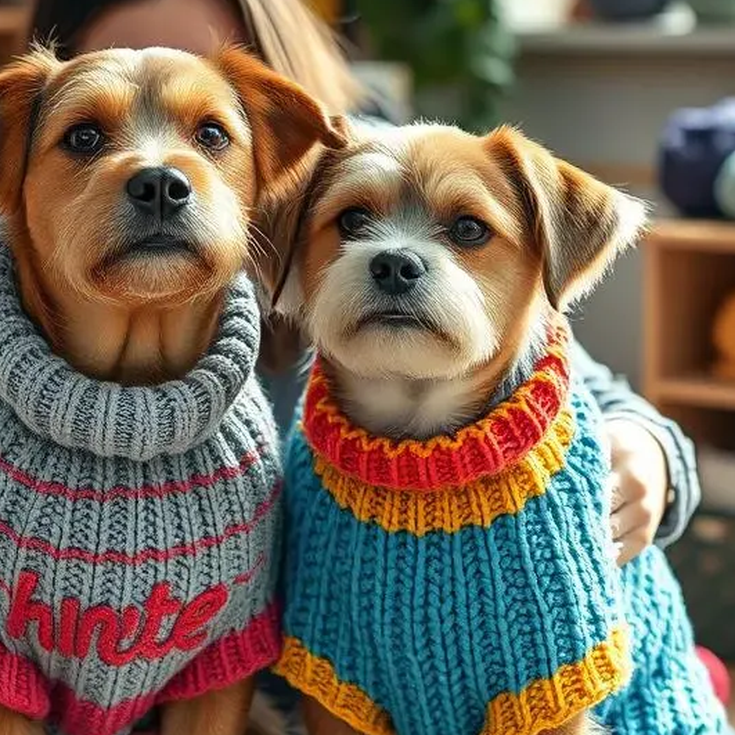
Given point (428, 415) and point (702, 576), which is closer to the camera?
point (428, 415)

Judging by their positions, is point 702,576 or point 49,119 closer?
point 49,119

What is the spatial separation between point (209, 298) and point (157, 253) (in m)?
0.12

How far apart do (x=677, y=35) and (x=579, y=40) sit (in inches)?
7.5

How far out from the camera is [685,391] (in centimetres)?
326

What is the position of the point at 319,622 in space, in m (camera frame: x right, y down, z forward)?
(-0.04, 0.20, 1.68)

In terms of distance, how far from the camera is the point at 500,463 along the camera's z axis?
1638 mm

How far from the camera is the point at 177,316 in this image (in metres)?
1.65

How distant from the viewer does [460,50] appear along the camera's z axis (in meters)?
3.56

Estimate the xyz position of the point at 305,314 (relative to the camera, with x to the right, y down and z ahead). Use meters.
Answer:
(-0.05, -0.04, 1.69)

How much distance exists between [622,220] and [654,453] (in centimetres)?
30

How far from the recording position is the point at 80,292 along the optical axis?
5.19 feet

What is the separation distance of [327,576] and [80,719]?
0.22m

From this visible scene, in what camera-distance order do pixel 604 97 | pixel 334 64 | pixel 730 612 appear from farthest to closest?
pixel 604 97 > pixel 730 612 > pixel 334 64

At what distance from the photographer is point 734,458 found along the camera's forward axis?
3202 millimetres

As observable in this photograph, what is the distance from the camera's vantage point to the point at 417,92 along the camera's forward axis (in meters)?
3.68

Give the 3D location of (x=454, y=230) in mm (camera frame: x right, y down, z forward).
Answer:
(64, -101, 1612)

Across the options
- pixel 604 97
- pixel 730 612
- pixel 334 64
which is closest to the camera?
pixel 334 64

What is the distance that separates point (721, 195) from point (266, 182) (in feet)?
5.59

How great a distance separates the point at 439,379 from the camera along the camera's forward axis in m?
1.64

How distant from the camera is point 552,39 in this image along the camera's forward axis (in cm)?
370

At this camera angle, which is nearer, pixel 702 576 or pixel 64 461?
pixel 64 461

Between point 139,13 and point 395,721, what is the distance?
29.6 inches
